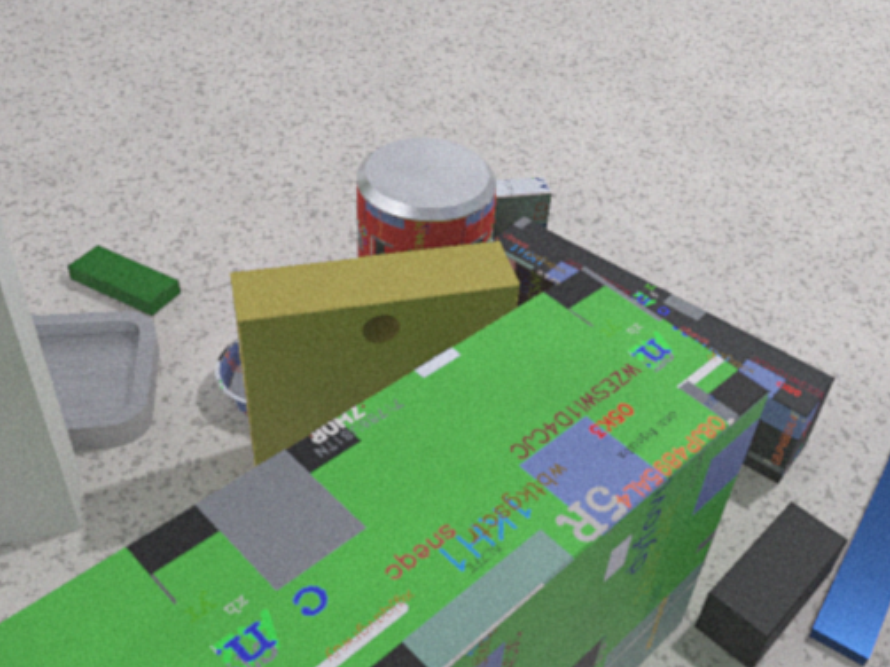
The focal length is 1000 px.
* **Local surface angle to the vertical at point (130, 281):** 89 deg
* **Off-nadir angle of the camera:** 47 deg
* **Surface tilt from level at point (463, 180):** 0 deg
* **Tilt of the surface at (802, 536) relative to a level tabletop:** 0 deg
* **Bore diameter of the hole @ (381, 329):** 16 mm
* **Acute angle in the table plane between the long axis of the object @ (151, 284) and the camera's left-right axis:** 30 deg
